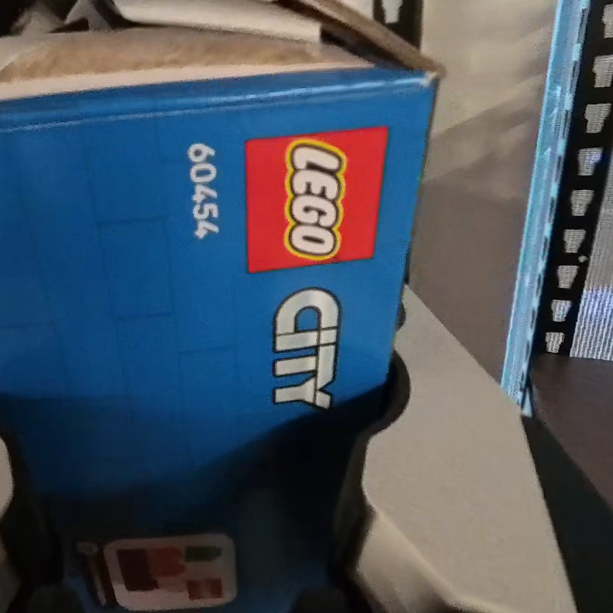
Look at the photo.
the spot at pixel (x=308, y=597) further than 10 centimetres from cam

nope

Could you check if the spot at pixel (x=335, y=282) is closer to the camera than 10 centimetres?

yep

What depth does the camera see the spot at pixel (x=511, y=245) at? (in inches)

18.7

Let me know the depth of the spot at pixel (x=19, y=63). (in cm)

7.1

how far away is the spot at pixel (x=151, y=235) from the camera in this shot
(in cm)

7.2

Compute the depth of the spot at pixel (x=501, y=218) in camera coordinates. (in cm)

46.7

